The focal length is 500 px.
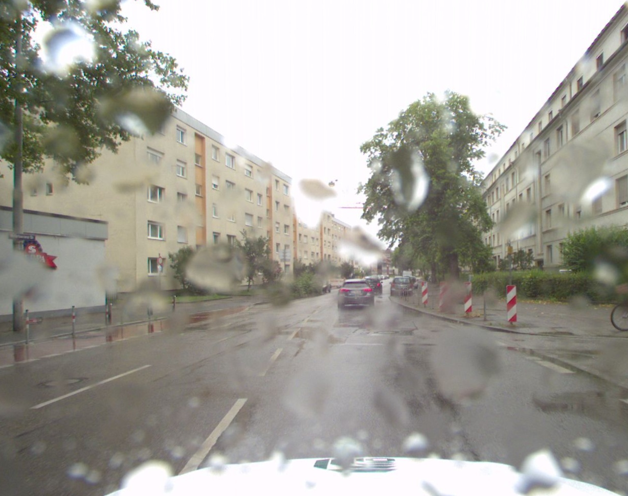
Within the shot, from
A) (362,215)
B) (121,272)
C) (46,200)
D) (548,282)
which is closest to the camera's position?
(548,282)

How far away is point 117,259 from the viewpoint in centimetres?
3678

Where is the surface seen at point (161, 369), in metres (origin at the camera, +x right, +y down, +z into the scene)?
(-2.52, 2.03, 8.44)

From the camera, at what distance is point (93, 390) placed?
23.3ft

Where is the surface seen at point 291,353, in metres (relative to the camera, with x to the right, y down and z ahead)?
(-0.40, 1.99, 9.38)

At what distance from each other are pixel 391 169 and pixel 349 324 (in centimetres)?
2174

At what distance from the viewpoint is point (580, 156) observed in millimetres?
34398

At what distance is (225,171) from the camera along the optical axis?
51.4 meters

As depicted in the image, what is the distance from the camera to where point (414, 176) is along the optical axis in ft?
128

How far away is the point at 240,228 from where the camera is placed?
5452 cm

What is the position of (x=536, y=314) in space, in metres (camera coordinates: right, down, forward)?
(7.27, 2.16, 15.65)

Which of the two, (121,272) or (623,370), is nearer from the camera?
(623,370)

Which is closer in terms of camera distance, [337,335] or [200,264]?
[337,335]

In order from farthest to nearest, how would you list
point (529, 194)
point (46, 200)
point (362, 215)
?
point (529, 194) > point (362, 215) > point (46, 200)

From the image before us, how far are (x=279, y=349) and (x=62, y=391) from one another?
4140mm

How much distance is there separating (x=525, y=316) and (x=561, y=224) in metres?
26.4

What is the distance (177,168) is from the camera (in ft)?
139

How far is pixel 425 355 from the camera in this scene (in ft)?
63.2

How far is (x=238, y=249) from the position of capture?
4765cm

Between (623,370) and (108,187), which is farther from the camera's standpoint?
(108,187)

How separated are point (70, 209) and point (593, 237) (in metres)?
34.6

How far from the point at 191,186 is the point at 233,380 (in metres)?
39.2

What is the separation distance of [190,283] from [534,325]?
103 feet
